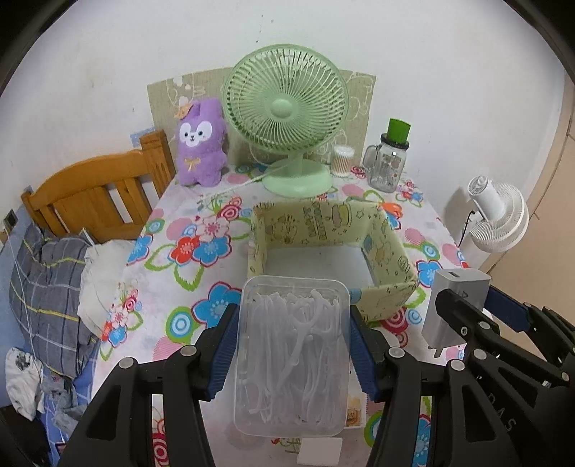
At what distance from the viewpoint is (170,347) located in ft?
0.85

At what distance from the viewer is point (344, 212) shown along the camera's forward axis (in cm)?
32.6

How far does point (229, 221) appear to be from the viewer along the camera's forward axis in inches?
16.90

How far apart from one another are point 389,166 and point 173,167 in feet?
1.94

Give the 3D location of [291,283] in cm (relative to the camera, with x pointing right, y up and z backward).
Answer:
(0.1, -1.8, -12.2)

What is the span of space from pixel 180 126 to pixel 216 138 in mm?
105

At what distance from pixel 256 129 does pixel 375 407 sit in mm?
462

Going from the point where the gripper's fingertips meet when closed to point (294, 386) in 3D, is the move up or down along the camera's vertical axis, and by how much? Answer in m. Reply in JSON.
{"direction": "down", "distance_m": 0.030}

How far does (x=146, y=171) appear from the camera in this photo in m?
0.53

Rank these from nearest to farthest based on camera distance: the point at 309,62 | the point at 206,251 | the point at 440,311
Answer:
the point at 440,311 → the point at 309,62 → the point at 206,251

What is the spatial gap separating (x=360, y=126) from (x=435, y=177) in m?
0.36

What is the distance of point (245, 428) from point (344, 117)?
41.8cm

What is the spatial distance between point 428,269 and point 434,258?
0.04 m

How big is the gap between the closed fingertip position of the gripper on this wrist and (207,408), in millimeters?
208

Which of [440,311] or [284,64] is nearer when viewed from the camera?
[440,311]

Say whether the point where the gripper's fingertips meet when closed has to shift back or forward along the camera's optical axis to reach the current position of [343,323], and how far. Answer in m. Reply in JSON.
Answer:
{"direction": "back", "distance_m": 0.023}

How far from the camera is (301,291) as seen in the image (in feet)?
0.39

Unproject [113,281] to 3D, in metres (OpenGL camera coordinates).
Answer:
(-0.407, -0.069, -0.385)

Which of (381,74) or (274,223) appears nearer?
(274,223)

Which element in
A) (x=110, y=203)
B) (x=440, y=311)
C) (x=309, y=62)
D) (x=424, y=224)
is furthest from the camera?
(x=110, y=203)

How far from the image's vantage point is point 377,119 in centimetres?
50.1

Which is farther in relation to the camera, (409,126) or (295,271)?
(409,126)

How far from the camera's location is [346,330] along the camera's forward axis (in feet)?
0.34

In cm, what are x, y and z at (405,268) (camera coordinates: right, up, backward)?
(14.5, -2.2, -25.1)

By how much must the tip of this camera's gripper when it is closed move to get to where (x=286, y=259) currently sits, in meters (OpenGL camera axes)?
(-0.006, 0.022, -0.220)

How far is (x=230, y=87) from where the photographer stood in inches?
11.32

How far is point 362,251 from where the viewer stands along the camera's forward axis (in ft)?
1.22
